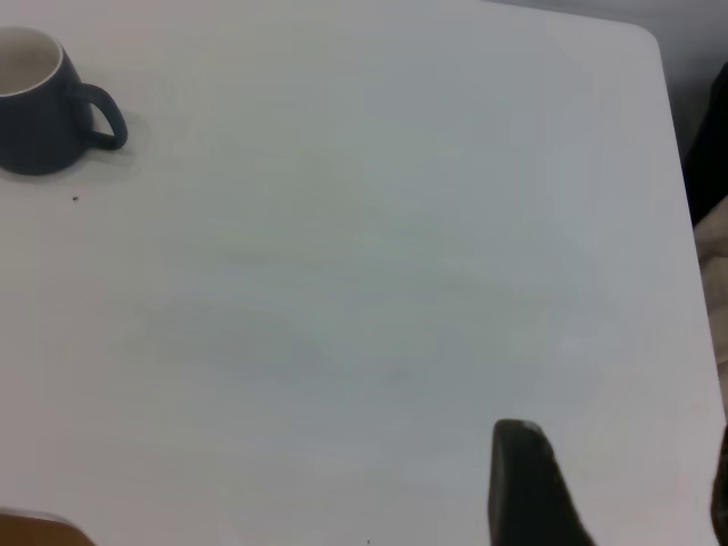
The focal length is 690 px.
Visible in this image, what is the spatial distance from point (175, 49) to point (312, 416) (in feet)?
1.242

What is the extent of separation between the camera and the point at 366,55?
2.210 ft

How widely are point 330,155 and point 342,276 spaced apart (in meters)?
0.124

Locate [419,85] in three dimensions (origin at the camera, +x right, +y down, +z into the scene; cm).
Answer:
(5.8, -18.4, 66.0)

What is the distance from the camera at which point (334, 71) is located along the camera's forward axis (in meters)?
0.658

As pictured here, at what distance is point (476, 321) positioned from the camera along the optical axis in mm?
537

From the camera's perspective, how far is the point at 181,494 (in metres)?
0.451

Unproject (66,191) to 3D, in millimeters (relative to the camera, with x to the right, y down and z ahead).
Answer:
(-233, -70, 559)

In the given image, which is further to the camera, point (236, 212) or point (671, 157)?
point (671, 157)

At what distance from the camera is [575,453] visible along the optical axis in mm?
491

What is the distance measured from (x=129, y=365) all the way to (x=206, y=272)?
0.300 ft

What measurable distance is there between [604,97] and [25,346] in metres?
0.556

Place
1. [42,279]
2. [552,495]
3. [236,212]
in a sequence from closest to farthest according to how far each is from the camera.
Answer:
1. [552,495]
2. [42,279]
3. [236,212]

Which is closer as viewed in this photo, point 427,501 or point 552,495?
point 552,495

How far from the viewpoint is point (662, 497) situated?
481 millimetres

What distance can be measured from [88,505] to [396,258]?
0.283m

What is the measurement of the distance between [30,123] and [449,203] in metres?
0.331

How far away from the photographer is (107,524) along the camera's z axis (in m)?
0.437

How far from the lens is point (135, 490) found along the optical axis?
0.449 metres

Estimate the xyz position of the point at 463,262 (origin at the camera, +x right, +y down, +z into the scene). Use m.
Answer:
(0.086, -0.014, 0.563)

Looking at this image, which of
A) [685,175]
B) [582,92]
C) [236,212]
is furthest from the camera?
[685,175]

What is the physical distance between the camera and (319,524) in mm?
450
